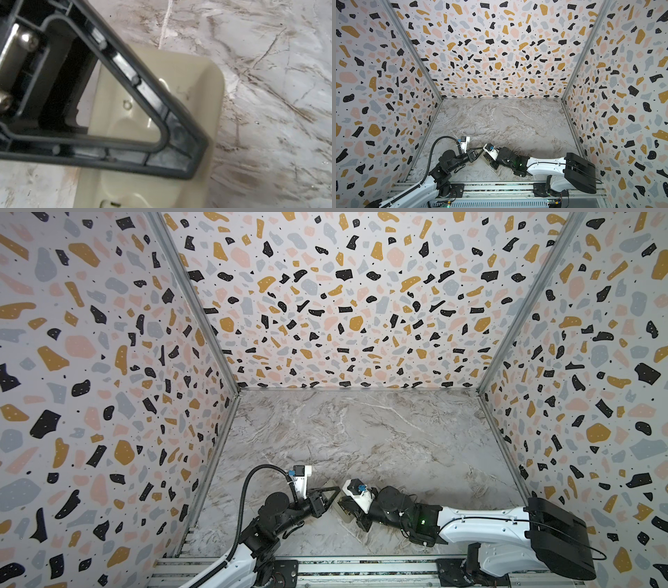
1. i need the depth for the remote control at (199, 79)
Give it in centimetres. A rough figure will do. Just the number.
10
2. Compute the depth of the point at (153, 61) in camera coordinates. Give it in centimetres. A rough figure will do. Just the number.
10
3. Estimate how far from the lens the point at (36, 128) is. Give it in centimetres. A rough figure will do. Just the number.
10
4. Can you estimate how far the remote control at (199, 79) is from the point at (153, 61)? Give it in centimetres. A rough figure will do. Just the number.
2
5. How far apart, point to point, are the point at (46, 74) and the point at (36, 128)? Give it in centimetres. A rough figure will do. Just the number.
2
6. please estimate depth for the point at (232, 168)
Give it in centimetres. A rough figure will do. Just the number.
27
